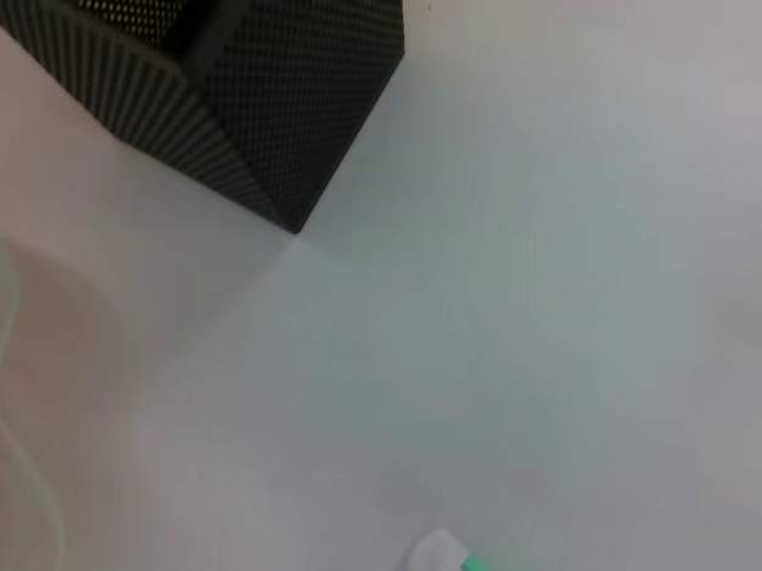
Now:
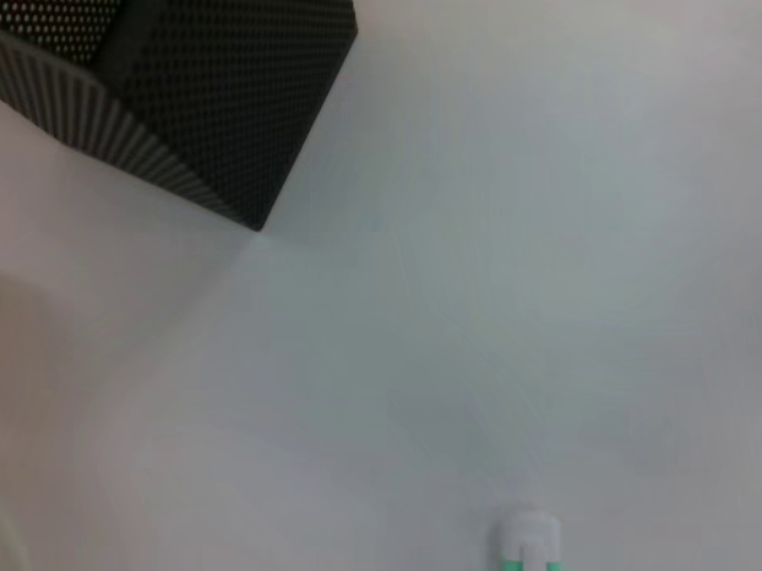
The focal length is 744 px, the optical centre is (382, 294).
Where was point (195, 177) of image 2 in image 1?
[250, 175]
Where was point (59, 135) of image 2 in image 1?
[117, 128]
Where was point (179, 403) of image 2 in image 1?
[207, 394]
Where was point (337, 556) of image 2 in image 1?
[349, 555]
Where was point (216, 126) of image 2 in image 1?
[274, 128]
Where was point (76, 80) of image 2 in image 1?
[159, 72]
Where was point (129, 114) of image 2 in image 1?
[203, 108]
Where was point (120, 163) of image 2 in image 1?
[171, 160]
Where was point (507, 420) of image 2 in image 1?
[524, 435]
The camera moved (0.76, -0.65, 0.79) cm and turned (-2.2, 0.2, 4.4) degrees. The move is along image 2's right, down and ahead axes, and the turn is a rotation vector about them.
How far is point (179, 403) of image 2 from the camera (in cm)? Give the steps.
Same point in image 1: (207, 394)
Lens distortion: small
Without the rotation = (207, 394) rotated by (2.2, -0.2, -4.4) degrees = (212, 378)
Disparity in x = 212 - 179 = 33 px
Pixels from centre = 212 - 382 = -170 px
Depth = (focal length · move right - pixels from centre · move ahead) / disparity = (744 · 0.76 - (-170) · 0.79) / 33 = (565.44 - (-134.3)) / 33 = 699.74 / 33 = 21.2 cm
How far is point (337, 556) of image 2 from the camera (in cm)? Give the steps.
Same point in image 1: (349, 555)
Lens distortion: small
Without the rotation = (349, 555) rotated by (2.2, -0.2, -4.4) degrees = (366, 525)
Disparity in y = 525 - 556 = -31 px
Pixels from centre = 525 - 294 = 231 px
Depth = (focal length · move down - pixels from centre · move ahead) / disparity = (744 · (-0.65) - 231 · 0.79) / (-31) = (-483.6 - 182.49) / (-31) = -666.09 / (-31) = 21.5 cm
